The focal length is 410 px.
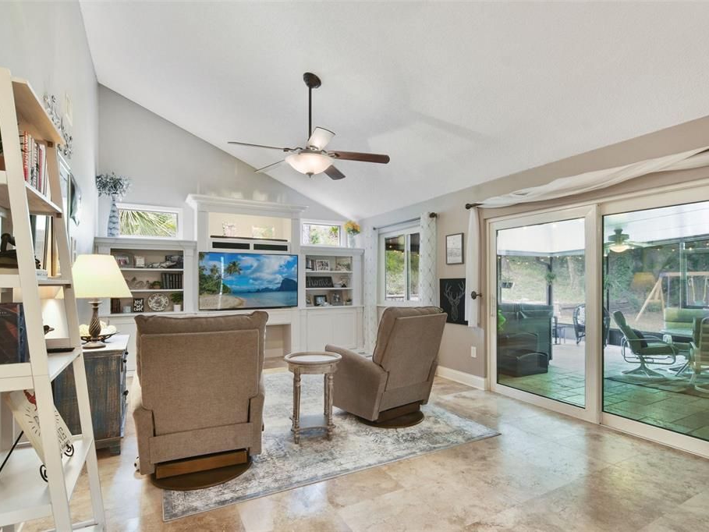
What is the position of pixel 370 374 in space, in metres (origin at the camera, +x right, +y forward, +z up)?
(0.13, 3.31, -0.87)

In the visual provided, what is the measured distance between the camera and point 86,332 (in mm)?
3300

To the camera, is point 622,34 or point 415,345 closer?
point 622,34

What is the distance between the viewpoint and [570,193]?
3.56 meters

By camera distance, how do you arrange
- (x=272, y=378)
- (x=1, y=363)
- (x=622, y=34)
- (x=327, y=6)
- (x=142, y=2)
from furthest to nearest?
1. (x=272, y=378)
2. (x=142, y=2)
3. (x=327, y=6)
4. (x=622, y=34)
5. (x=1, y=363)

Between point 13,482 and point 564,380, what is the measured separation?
159 inches

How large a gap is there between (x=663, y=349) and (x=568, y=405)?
1.00 metres

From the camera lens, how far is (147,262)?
19.6 feet

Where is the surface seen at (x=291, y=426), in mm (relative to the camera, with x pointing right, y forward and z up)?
(-529, 3491, -1354)

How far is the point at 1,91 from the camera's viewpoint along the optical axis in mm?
1285

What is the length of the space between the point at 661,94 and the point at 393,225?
12.8ft

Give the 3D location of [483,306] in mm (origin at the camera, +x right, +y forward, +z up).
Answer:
(1494, 4685, -474)

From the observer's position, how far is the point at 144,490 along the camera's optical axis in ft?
8.14

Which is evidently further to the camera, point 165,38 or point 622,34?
point 165,38

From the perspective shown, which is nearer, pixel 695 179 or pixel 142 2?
pixel 695 179

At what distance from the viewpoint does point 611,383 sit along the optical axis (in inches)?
136

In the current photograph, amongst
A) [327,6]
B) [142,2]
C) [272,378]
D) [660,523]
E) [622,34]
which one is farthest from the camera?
[272,378]

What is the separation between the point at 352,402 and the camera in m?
3.53

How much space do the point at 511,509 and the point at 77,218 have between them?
165 inches

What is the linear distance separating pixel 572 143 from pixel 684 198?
1.00 meters

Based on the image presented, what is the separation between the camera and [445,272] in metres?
5.23

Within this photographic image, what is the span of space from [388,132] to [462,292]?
6.78ft

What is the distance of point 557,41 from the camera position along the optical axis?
108 inches
